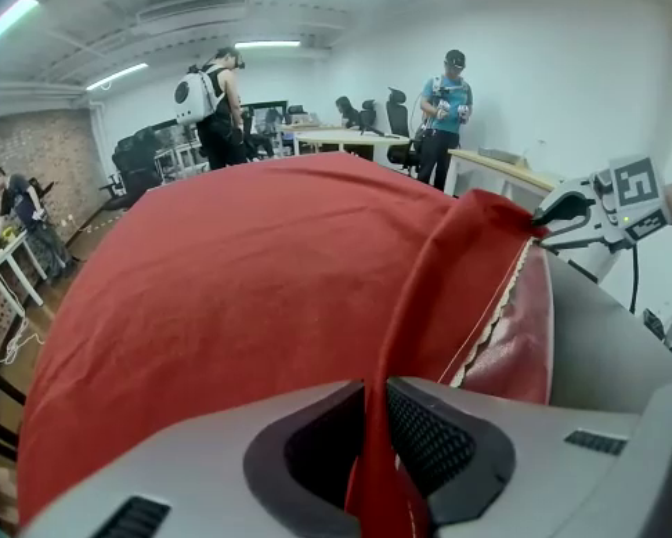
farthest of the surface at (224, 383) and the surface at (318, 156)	The surface at (318, 156)
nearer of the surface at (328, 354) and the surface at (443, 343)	The surface at (443, 343)
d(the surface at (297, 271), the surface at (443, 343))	17 centimeters
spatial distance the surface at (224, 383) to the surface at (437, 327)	17 centimeters
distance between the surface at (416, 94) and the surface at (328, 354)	323 centimeters
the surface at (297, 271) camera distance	24 centimeters
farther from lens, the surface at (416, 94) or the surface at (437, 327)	The surface at (416, 94)
